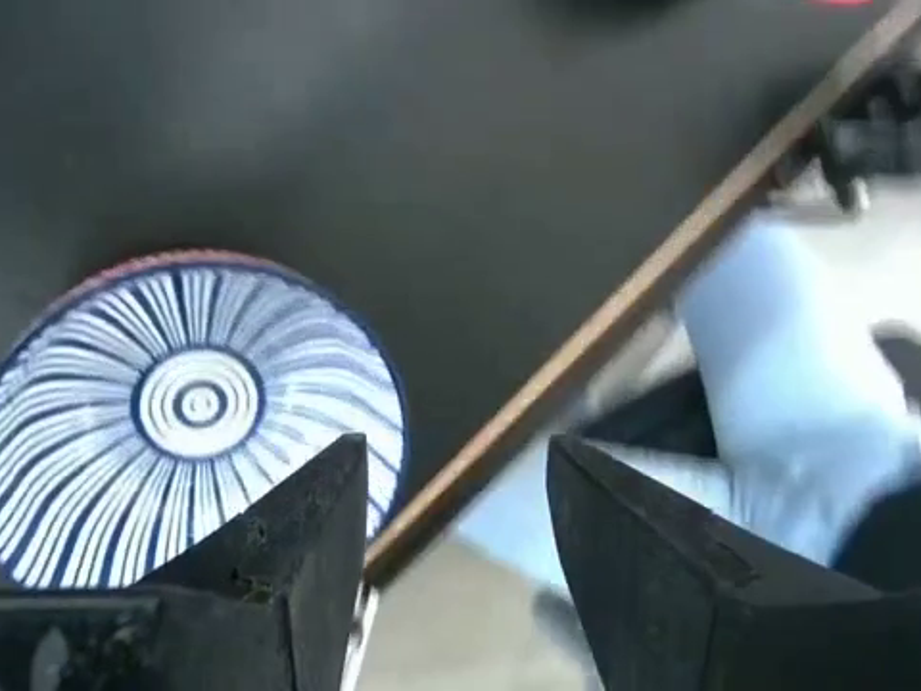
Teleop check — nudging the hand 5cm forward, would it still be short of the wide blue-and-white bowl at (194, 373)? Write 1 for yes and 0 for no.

1

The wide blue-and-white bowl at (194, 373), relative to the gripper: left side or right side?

Left, that's it.

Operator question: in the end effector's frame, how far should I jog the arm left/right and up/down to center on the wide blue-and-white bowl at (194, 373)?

It's 8.4cm to the left and 2.6cm down.

